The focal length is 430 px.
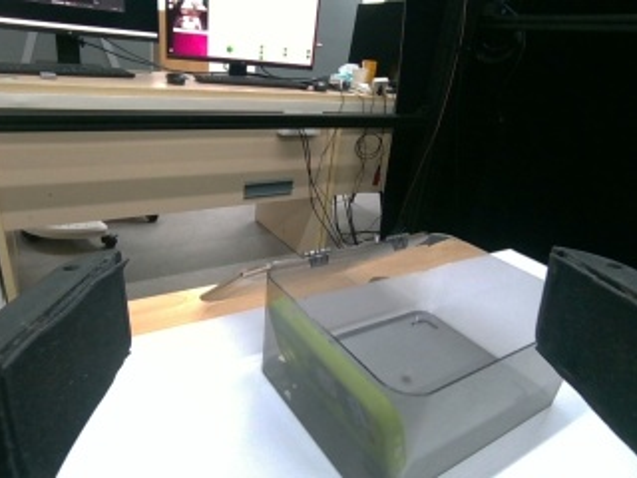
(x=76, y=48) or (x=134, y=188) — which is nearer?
(x=134, y=188)

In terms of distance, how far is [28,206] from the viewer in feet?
4.051

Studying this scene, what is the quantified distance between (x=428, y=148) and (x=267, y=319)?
1283mm

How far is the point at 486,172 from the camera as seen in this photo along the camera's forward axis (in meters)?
1.622

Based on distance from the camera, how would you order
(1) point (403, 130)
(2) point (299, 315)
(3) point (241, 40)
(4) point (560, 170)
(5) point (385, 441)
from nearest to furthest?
(5) point (385, 441) < (2) point (299, 315) < (4) point (560, 170) < (1) point (403, 130) < (3) point (241, 40)

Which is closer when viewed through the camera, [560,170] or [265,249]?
[560,170]

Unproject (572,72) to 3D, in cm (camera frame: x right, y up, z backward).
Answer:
(73.4, 48.3, -130.2)

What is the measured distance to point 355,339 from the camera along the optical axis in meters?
0.448

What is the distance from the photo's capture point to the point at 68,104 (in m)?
1.146

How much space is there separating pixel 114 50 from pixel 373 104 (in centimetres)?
117.2

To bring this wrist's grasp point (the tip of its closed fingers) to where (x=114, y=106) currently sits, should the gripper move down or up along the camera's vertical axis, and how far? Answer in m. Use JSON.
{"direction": "up", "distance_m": 0.396}

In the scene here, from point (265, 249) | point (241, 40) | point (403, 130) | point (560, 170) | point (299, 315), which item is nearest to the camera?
point (299, 315)

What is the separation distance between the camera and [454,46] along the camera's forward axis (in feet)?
4.551

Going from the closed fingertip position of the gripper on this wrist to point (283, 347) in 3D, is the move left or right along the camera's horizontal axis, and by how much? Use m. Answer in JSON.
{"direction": "left", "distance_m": 0.030}

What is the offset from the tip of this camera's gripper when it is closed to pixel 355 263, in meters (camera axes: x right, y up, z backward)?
(0.034, -0.017, -0.315)

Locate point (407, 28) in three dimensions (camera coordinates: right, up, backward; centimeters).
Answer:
(27.3, 65.5, -136.4)

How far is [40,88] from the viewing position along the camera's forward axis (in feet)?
3.660

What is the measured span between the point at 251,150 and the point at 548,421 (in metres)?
1.343

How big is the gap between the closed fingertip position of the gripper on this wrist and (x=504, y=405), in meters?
0.281

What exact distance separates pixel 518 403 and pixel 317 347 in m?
0.171

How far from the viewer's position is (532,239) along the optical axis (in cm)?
150.3

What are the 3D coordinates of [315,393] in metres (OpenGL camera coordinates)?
(-0.003, -0.112, -0.313)

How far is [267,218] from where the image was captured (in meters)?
2.256

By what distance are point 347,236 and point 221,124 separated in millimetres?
1126

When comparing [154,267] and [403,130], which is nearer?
[403,130]

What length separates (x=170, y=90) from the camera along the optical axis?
130.4 cm

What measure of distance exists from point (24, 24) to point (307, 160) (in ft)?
3.535
